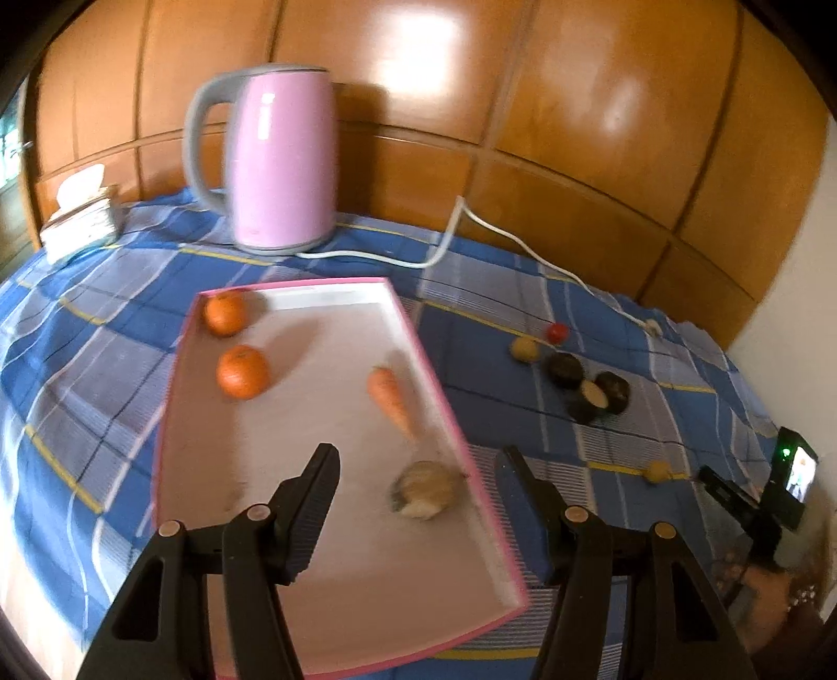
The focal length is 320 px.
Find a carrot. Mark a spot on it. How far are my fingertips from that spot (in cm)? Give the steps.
Where the fingertips would meet: at (415, 448), depth ~ 13.1 cm
Carrot: at (391, 399), depth ~ 22.6 cm
Ahead = object depth - fingertip depth = 22.6 - 13.1 = 9.5 cm
Right of the fingertips ~ -1.7 cm
Down from the fingertips ~ -1.0 cm
Straight-line distance = sqrt(ahead**2 + right**2 + down**2) = sqrt(9.5**2 + (-1.7)**2 + (-1.0)**2) = 9.7 cm
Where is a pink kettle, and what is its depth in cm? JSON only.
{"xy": [278, 157], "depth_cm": 27.9}
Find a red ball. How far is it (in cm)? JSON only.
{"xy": [557, 331], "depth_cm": 35.2}
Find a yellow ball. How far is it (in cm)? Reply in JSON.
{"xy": [523, 349], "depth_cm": 31.2}
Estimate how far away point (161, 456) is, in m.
0.145
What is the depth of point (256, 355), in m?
0.206
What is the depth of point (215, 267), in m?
0.328
